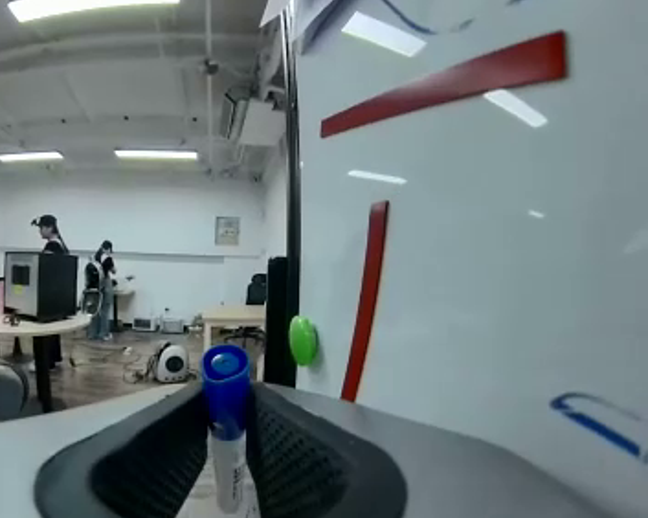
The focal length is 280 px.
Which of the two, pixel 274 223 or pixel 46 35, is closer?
pixel 46 35

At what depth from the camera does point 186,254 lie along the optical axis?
4.179 metres

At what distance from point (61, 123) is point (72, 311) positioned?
3276 mm

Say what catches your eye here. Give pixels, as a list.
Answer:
- blue-capped marker (226, 460)

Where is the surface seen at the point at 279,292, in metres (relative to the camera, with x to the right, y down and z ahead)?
(-0.032, 0.025, 0.205)

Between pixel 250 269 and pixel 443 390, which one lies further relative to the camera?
pixel 250 269

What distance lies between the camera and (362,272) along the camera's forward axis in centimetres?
12.2

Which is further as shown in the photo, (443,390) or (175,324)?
(175,324)

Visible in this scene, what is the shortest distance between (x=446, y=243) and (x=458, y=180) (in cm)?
1.7

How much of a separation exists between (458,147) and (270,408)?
9.7cm

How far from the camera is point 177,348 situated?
2344 mm

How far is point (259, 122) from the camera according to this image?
9.532 ft

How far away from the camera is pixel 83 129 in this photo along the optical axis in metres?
2.782

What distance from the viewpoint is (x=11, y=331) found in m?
0.892

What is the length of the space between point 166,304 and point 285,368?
186.18 inches

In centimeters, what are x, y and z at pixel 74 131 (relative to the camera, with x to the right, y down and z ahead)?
(-353.2, -195.4, 273.8)

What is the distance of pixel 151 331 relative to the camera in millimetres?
3964

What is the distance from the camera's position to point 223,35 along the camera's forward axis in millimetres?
2067
